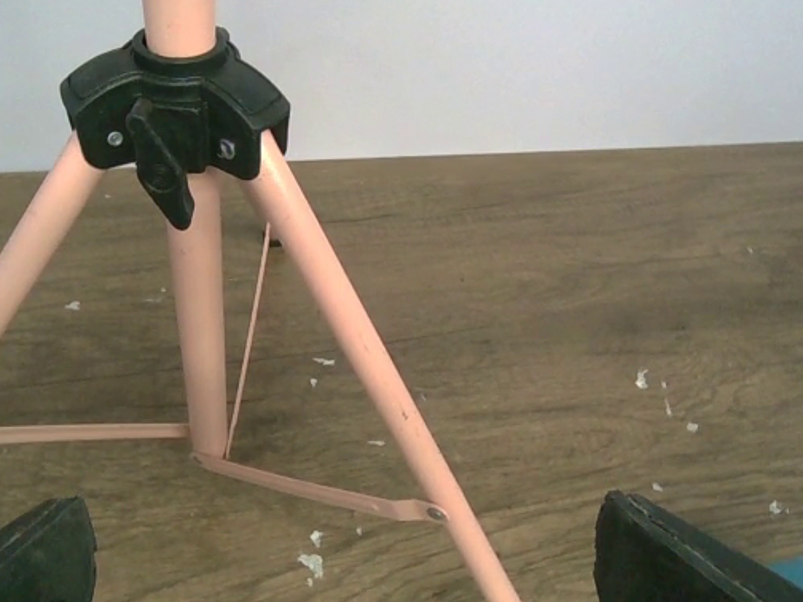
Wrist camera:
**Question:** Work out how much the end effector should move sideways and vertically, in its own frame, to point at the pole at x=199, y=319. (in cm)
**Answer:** 5.7 cm left, then 3.7 cm down

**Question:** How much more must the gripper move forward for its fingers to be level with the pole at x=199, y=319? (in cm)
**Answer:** 15.0 cm

